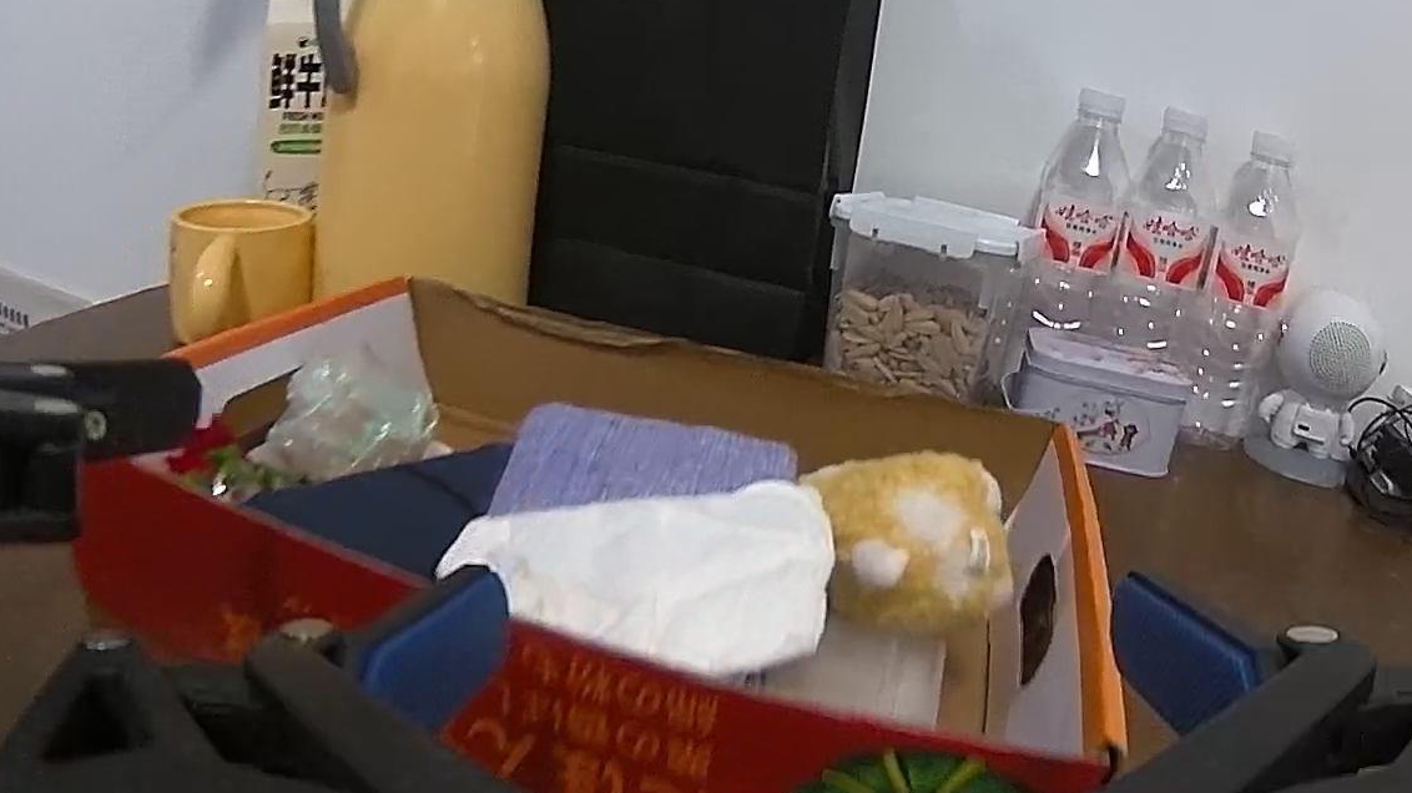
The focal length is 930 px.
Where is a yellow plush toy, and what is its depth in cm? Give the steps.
Location: (918, 533)
Opposite edges: (897, 455), (921, 633)
Size in the image = √((921 - 897)² + (633 - 455)²) = 180 px
Real size ≈ 5.1 cm
Distance from the camera = focal length · real size / size in the image = 930 · 5.1 / 180 = 26.4 cm
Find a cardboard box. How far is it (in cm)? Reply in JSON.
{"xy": [613, 741], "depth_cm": 19.9}
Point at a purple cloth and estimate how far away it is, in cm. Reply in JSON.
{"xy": [571, 454], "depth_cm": 30.1}
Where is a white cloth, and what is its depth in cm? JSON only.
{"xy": [689, 584], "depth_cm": 23.1}
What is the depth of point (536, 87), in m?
0.512
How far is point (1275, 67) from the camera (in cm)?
58.5
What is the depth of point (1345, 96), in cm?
57.8
